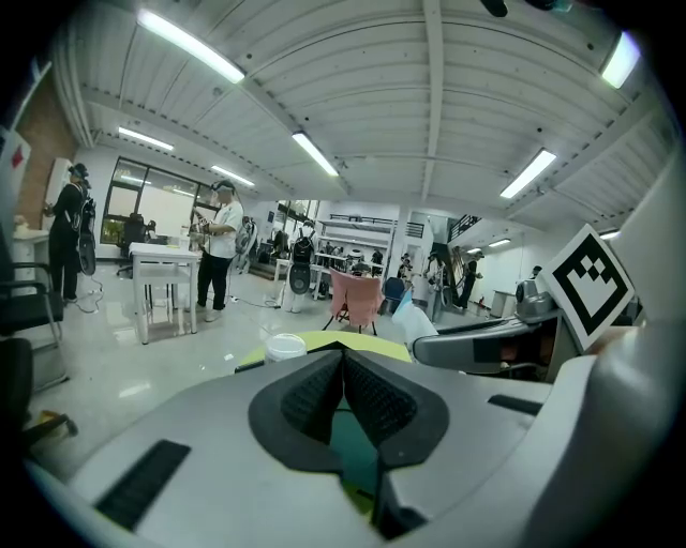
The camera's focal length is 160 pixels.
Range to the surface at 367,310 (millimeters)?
1851 mm from the camera.
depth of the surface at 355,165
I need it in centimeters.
302 cm from the camera.
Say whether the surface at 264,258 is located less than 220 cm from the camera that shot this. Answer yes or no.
No
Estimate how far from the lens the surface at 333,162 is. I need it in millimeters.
That's 2988 mm.
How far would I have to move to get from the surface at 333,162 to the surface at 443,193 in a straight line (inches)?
Just about 101 in.
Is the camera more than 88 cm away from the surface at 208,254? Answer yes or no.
Yes
